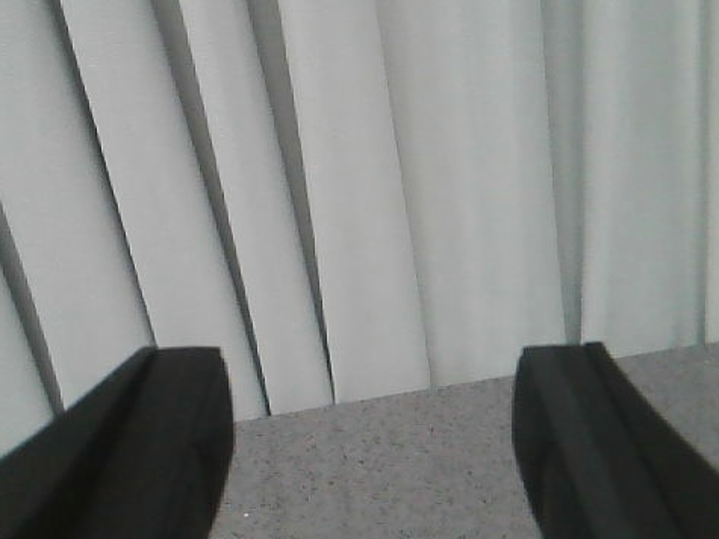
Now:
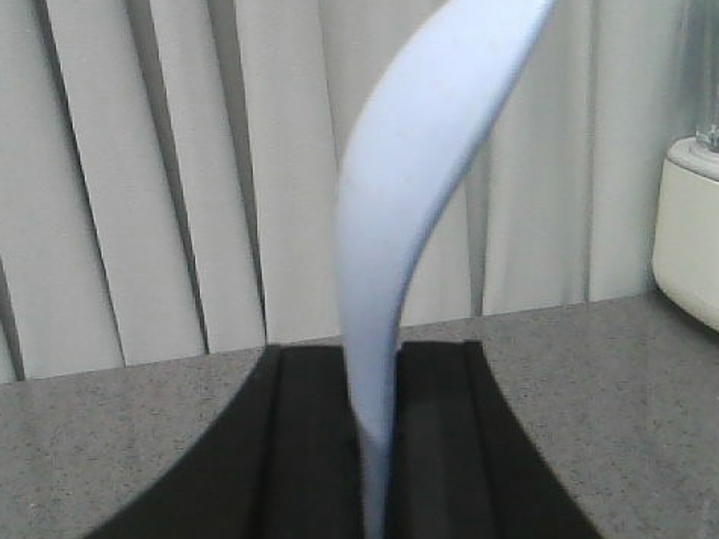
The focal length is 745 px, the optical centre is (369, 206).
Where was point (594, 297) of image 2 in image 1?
[712, 338]
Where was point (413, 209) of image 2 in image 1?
moved
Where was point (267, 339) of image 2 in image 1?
[334, 398]
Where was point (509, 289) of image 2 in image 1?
[611, 330]
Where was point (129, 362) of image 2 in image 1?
hidden
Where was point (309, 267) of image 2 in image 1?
[378, 315]
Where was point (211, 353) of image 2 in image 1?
[273, 414]
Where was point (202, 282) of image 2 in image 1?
[259, 337]
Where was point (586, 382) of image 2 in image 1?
[715, 452]
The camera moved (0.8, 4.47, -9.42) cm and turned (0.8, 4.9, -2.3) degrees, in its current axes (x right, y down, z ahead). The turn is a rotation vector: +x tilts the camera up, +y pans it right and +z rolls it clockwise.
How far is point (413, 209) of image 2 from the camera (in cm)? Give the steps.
Match in image 1: it moved, so can't triangulate
Depth by eye ≈ 8.7 cm
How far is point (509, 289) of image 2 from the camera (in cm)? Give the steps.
Match in image 1: (611, 330)
Lens distortion: small
Without the rotation = (611, 330) rotated by (-0.8, -4.9, 2.3) degrees = (538, 346)
Disparity in y = 346 − 289 = 57 px
Pixels from centre = 346 − 206 = 140 px
Depth = (focal length × move down − pixels from centre × move ahead) ÷ disparity = (745 × 4.47 − 140 × (-9.42)) ÷ 57 = (3330.15 − (-1318.8)) ÷ 57 = 4648.95 ÷ 57 = 81.6 cm
